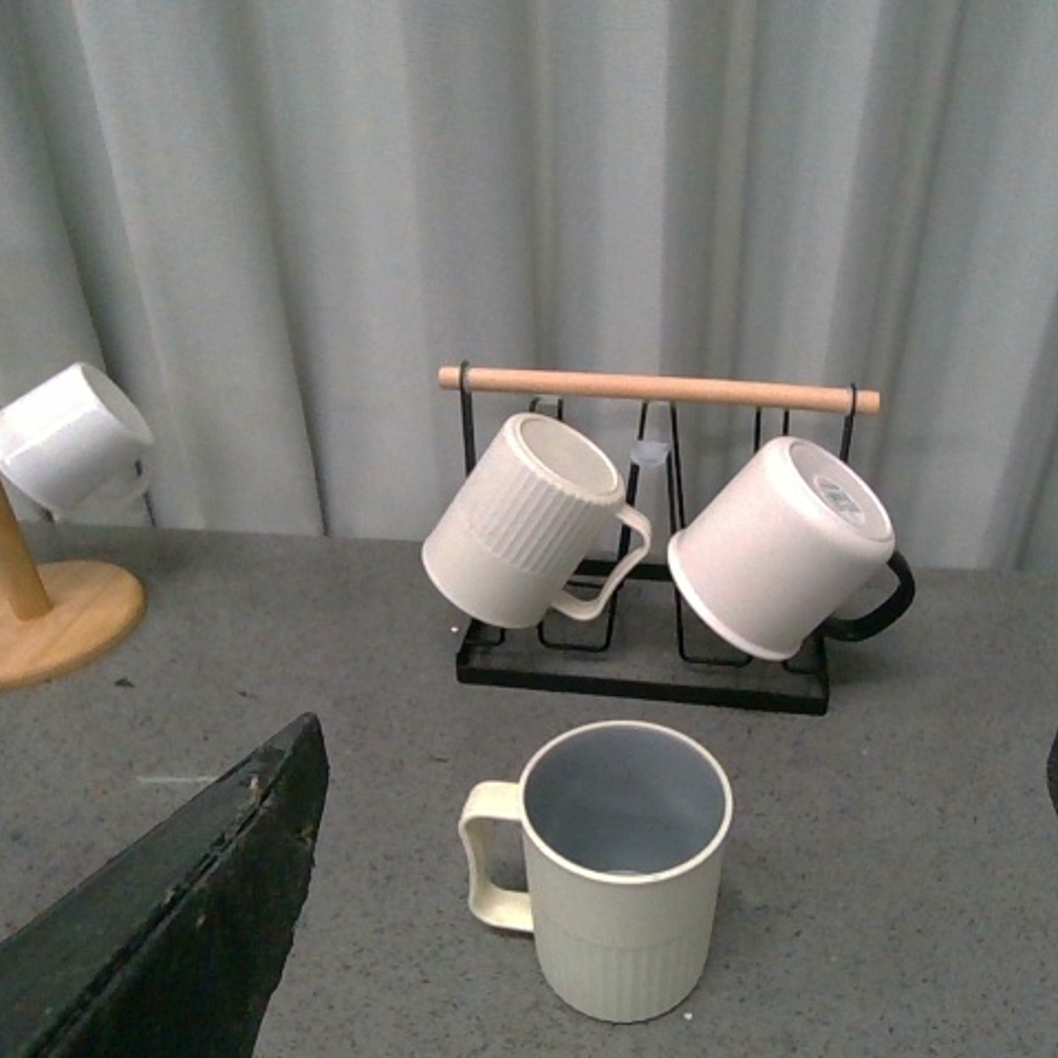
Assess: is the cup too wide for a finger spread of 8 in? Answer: No
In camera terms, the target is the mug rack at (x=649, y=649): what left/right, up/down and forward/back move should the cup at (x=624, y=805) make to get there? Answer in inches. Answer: 0.8 in to the right; 2.0 in up; 6.7 in forward
